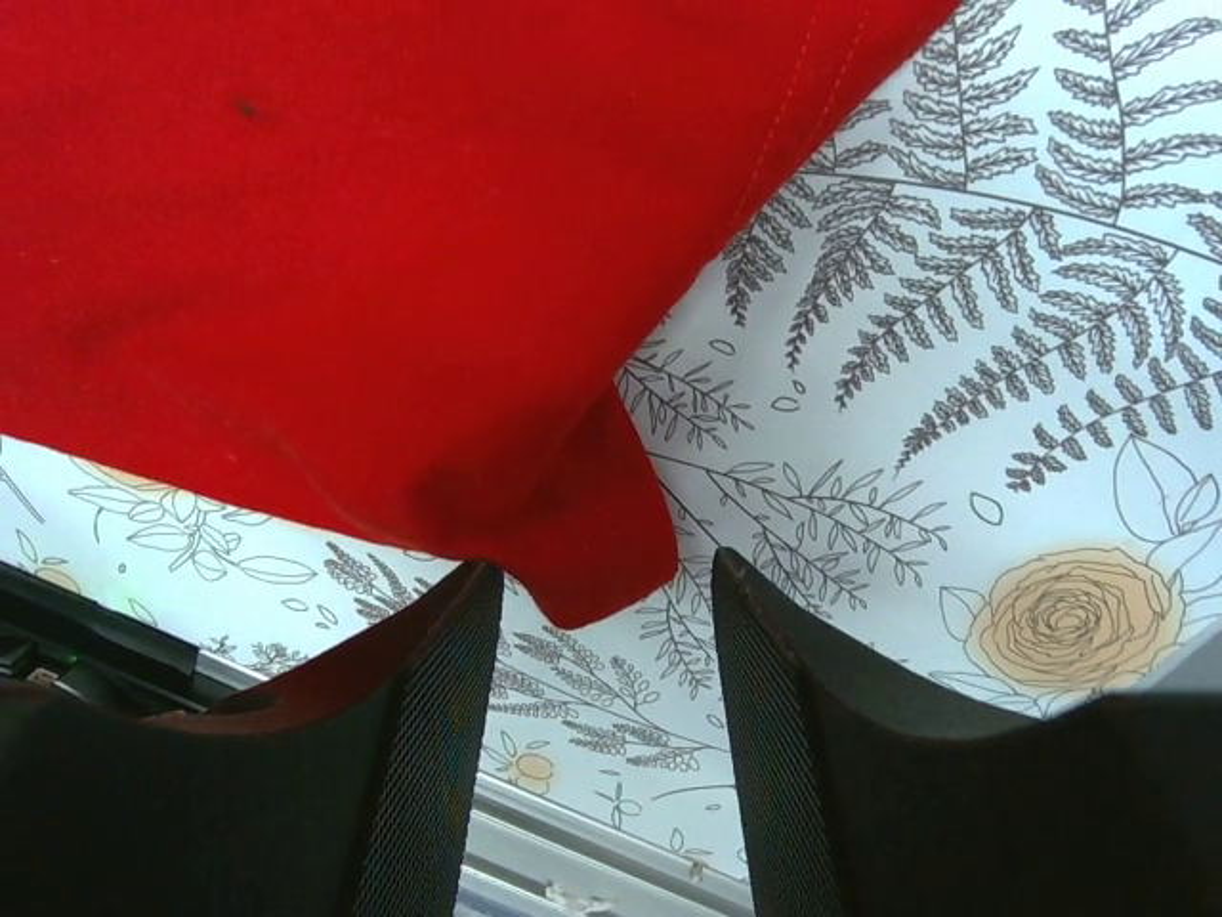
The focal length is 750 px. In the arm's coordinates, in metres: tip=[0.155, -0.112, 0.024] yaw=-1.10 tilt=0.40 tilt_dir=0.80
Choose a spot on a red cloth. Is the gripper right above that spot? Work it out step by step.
Red cloth: pixel (340, 256)
Going straight down, the gripper lands at: (611, 536)
Gap right in the picture ≈ -0.050 m
Gap up in the picture ≈ 0.057 m
Picture right, in the arm's axes = (cos(yaw), sin(yaw)) = (cos(-1.10), sin(-1.10)) = (0.454, -0.891)
Picture up, in the arm's axes = (-sin(yaw), cos(yaw)) = (0.891, 0.454)
Move = gap right × picture right + gap up × picture up = -0.050 × (0.454, -0.891) + 0.057 × (0.891, 0.454) = (0.028, 0.070) m
Target = tip + move = (0.155, -0.112) + (0.028, 0.070) = (0.183, -0.042) m
Length of the move = √(0.028² + 0.070²) = 0.075 m
Lined up (within 0.02 m)? 0.075 ≥ 0.02, so no
